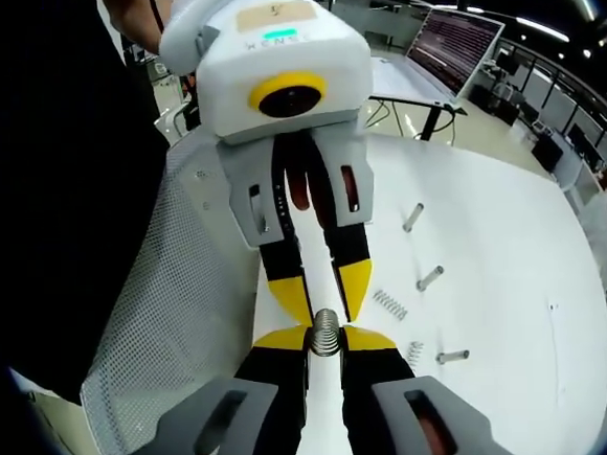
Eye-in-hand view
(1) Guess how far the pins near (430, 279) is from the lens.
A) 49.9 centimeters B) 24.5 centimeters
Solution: B
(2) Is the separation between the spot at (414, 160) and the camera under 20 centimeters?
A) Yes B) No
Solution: B
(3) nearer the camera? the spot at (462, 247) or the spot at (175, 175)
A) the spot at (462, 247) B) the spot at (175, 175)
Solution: B
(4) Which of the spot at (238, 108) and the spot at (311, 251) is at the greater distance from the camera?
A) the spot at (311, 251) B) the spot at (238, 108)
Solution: A
